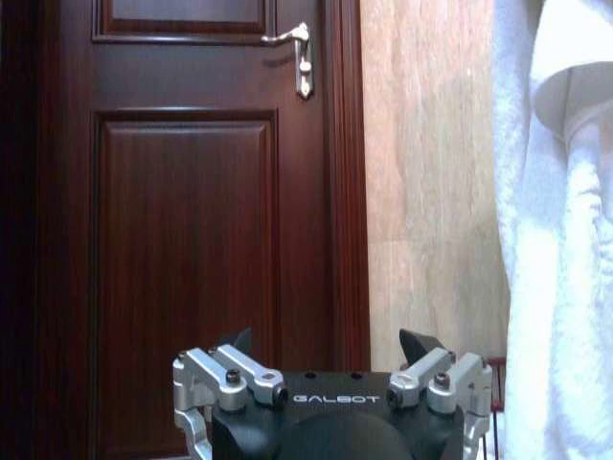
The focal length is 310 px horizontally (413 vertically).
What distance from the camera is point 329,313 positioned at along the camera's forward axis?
74.5cm

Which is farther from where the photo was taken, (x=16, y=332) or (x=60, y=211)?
(x=60, y=211)

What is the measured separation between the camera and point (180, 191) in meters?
0.77

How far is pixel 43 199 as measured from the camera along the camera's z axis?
0.73 meters

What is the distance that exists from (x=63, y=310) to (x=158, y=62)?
50.3 centimetres

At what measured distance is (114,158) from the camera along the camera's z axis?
75.9 cm

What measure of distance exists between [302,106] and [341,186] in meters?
0.23

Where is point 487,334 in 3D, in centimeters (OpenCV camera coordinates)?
(39.7, 17.3, 70.7)

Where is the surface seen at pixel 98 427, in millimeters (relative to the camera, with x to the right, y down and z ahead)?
(-506, 344, 730)

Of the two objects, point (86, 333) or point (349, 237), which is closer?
point (349, 237)

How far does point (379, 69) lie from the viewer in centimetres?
72.5

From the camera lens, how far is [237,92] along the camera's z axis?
2.607 ft

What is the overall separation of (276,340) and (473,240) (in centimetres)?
50.2

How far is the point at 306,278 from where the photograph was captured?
787 millimetres

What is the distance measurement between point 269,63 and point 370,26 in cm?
26.0

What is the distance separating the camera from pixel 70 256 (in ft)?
2.42

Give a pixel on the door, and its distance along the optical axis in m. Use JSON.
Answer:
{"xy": [192, 239], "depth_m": 0.769}

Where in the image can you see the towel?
(560, 249)
